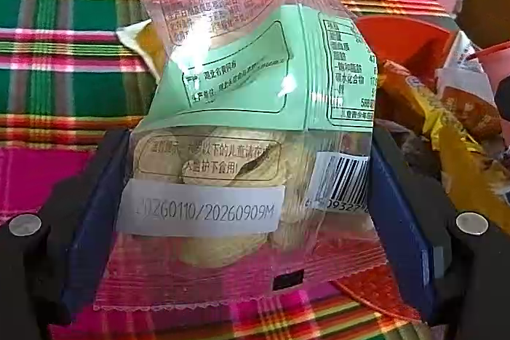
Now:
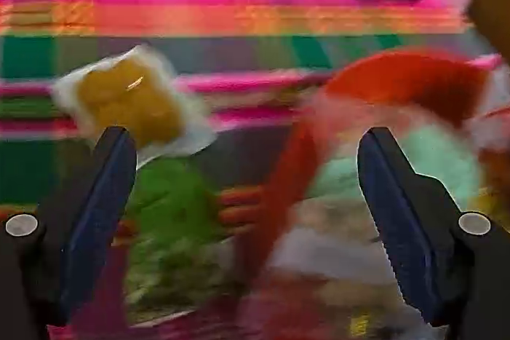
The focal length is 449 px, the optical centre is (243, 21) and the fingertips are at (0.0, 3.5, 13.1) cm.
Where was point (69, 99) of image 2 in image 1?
[131, 43]
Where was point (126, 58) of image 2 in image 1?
[175, 17]
